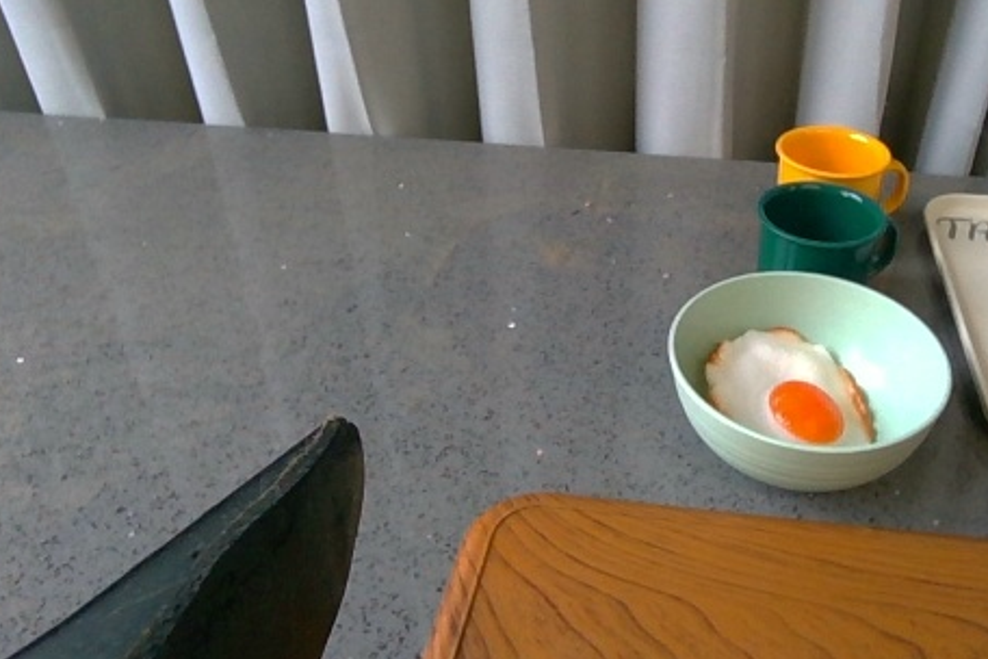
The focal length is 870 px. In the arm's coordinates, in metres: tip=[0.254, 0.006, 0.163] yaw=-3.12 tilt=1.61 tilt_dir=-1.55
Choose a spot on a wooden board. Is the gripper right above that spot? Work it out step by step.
Wooden board: at (618, 636)
Spot straight below the gripper: below the image
Gap right in the image ≈ -0.004 m
Gap up in the image ≈ 0.143 m
Image right, in the arm's axes = (cos(yaw), sin(yaw)) = (cos(-3.12), sin(-3.12)) = (-1.000, -0.022)
Image up, in the arm's axes = (-sin(yaw), cos(yaw)) = (0.022, -1.000)
Move = gap right × image right + gap up × image up = -0.004 × (-1.000, -0.022) + 0.143 × (0.022, -1.000) = (0.007, -0.143) m
Goal = tip + move = (0.254, 0.006) + (0.007, -0.143) = (0.261, -0.137) m
Length of the move = √(0.007² + (-0.143)²) = 0.143 m
Lined up (within 0.02 m)? 0.143 ≥ 0.02, so no
